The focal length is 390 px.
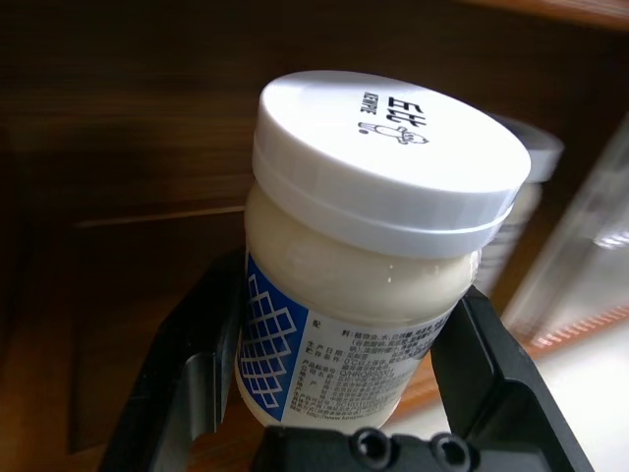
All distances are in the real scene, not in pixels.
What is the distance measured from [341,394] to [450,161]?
5.3 centimetres

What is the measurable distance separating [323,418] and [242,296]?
3.5cm

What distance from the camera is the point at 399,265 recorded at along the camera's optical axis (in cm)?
6.3

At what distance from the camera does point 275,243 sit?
6.8 cm

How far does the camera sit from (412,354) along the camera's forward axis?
78 millimetres

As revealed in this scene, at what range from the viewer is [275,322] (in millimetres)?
76

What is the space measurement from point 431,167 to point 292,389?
0.056 m

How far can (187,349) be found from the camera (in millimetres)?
66

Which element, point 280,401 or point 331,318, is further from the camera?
point 280,401

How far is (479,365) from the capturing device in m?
0.073

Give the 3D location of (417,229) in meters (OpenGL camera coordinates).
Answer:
(0.015, 0.001, -0.057)

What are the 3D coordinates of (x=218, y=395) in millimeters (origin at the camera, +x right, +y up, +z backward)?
(-18, -30, -73)

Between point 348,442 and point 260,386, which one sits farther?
point 260,386

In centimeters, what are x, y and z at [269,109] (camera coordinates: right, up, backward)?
(-0.7, 2.1, -6.4)

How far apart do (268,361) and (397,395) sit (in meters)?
0.034

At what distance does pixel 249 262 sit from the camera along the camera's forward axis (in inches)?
3.11

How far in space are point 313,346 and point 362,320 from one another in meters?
0.013

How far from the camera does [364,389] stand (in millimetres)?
82

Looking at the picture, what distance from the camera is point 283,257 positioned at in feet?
0.222

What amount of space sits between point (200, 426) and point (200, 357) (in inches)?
0.76

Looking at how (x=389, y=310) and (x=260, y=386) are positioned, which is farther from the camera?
(x=260, y=386)
